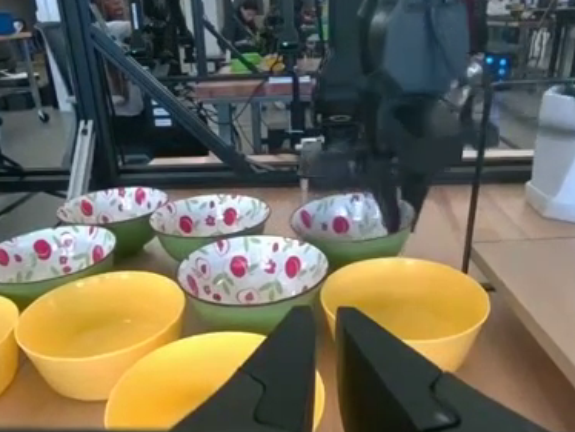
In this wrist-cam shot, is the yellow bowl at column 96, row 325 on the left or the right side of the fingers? left
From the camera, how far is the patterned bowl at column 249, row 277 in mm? 442 mm
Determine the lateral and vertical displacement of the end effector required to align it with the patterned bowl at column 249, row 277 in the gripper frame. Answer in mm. left: 34 mm and down: 121 mm
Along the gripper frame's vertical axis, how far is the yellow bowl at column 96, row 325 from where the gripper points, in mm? down: 148 mm
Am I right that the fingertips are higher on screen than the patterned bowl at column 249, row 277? no
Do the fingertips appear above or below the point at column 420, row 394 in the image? above
